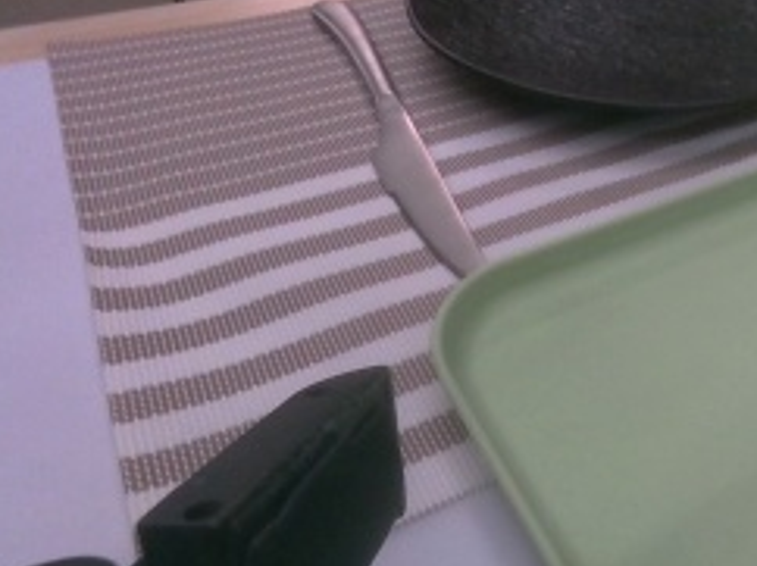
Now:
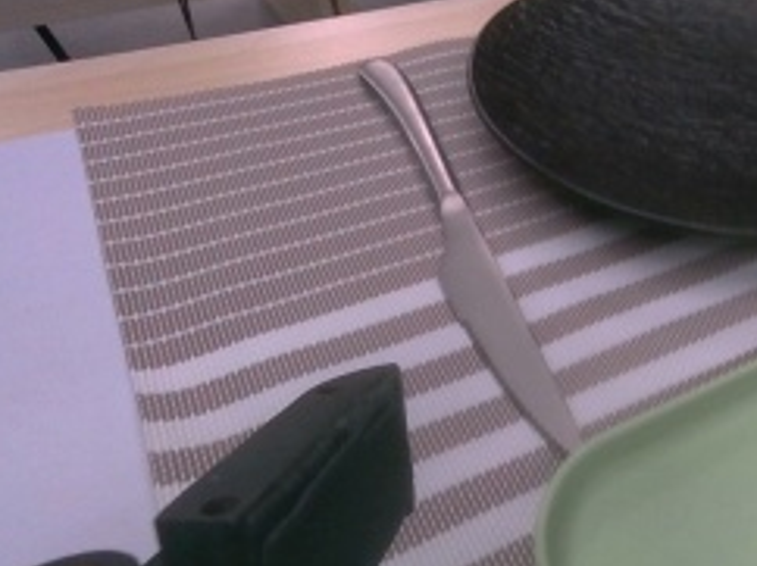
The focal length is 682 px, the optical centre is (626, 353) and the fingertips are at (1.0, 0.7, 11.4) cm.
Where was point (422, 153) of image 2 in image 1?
[364, 68]
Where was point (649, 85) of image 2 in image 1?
[580, 11]
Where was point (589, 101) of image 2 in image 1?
[522, 25]
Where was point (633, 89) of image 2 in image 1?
[565, 14]
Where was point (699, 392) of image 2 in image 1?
[603, 230]
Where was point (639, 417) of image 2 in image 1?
[541, 244]
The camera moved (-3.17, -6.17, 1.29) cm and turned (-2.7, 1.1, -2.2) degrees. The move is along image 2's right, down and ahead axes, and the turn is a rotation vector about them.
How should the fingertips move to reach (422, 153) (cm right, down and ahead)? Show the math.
In image 1: (364, 68)
Lens distortion: small
Corrected for the turn = (364, 68) rotated by (2.7, -1.1, 2.2) degrees = (355, 17)
Shift in y = 17 - 153 = -136 px
Pixels from centre = 17 - 353 = -336 px
Depth = (focal length * move down - pixels from centre * move ahead) / shift = (682 * (-6.17) - (-336) * 1.29) / (-136) = (-4207.94 - (-433.44)) / (-136) = -3774.5 / (-136) = 27.8 cm
Right of the camera = (x - centre x) * depth / focal length = (422 - 626) * 27.8 / 682 = -8.3 cm
Down from the camera = (y - centre y) * depth / focal length = (153 - 353) * 27.8 / 682 = -8.2 cm
Offset = (right, down, depth) - fingertips = (-8.3, -8.2, 27.8) - (1.0, 0.7, 11.4) = (-9.3, -8.9, 16.4) cm
Is that point where the fingertips would close? no
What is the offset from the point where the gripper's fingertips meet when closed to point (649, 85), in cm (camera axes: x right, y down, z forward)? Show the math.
In image 1: (580, 11)
Lens distortion: small
Corrected for the turn = (580, 11) rotated by (2.7, -1.1, 2.2) degrees = (580, -33)
Shift in y = -33 - 85 = -118 px
Pixels from centre = -33 - 353 = -386 px
Depth = (focal length * move down - pixels from centre * move ahead) / shift = (682 * (-6.17) - (-386) * 1.29) / (-118) = (-4207.94 - (-497.94)) / (-118) = -3710 / (-118) = 31.4 cm
Right of the camera = (x - centre x) * depth / focal length = (649 - 626) * 31.4 / 682 = 1.1 cm
Down from the camera = (y - centre y) * depth / focal length = (85 - 353) * 31.4 / 682 = -12.3 cm
Offset = (right, down, depth) - fingertips = (1.1, -12.3, 31.4) - (1.0, 0.7, 11.4) = (0.1, -13.0, 20.0) cm
Is that point where the fingertips would close? no
